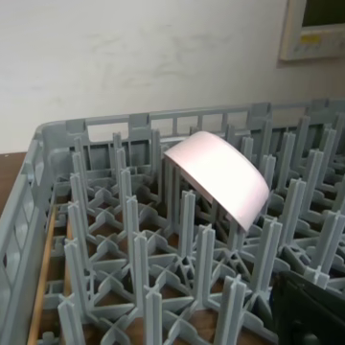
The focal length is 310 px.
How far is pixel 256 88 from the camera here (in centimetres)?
65.5

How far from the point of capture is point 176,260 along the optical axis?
330 millimetres

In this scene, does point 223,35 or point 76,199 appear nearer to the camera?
point 76,199

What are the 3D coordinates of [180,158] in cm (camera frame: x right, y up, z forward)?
(0.7, 1.4, 31.7)

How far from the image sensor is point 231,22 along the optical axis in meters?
0.586

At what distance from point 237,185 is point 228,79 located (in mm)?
381

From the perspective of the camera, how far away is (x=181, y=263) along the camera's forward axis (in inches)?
12.91

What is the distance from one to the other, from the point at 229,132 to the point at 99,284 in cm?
30.1

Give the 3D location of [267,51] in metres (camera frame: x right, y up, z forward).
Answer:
(0.177, 0.230, 0.627)

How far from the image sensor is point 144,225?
385 mm

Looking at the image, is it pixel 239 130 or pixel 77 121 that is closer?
pixel 77 121

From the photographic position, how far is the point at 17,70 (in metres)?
0.525

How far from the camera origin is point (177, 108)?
634 mm

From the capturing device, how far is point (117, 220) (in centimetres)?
39.3

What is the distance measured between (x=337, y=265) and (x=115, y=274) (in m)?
0.224

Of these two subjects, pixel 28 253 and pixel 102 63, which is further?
pixel 102 63

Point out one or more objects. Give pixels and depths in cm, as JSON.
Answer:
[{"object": "bowl", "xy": [221, 177], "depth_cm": 30.5}]

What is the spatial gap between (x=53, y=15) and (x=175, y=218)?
15.91 inches
